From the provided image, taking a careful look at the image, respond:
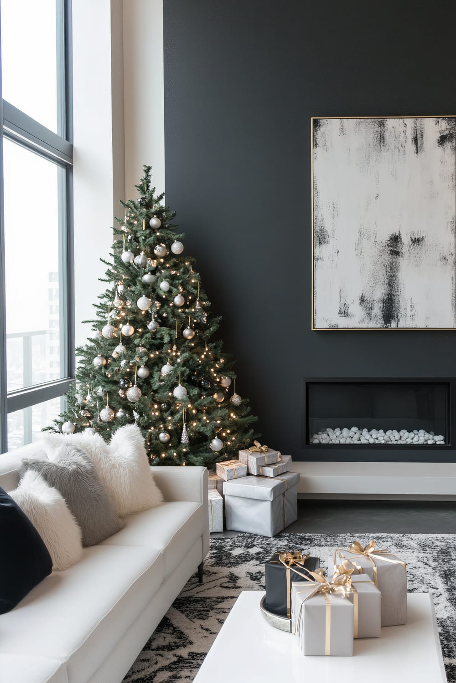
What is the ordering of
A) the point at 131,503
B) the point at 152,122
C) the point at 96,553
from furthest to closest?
the point at 152,122 → the point at 131,503 → the point at 96,553

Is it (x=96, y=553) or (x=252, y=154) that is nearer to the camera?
(x=96, y=553)

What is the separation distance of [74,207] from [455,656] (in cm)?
395

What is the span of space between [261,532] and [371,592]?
2.09m

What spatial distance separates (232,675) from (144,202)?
326cm

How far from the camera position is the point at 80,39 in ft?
15.3

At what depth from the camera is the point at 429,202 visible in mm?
4434

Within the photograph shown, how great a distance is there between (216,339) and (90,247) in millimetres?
1247

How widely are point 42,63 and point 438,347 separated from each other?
364 centimetres

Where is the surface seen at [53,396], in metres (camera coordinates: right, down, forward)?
(-1.29, 0.41, 4.41)

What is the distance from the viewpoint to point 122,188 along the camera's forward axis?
484 centimetres

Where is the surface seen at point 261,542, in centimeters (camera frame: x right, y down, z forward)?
(20, 120, 355)

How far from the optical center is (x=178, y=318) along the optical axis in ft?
13.4

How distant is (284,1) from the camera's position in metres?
4.53

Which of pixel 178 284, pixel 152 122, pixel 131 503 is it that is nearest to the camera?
pixel 131 503

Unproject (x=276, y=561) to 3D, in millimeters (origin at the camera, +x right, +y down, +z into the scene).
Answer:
(148, 673, 1825)

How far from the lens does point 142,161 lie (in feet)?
15.8

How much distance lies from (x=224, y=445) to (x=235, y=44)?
9.93 ft

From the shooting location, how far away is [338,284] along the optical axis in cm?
452

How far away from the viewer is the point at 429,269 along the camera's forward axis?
4.45 metres

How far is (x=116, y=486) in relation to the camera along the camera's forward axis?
275 cm

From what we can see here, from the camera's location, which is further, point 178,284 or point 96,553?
point 178,284

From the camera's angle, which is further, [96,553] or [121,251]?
[121,251]
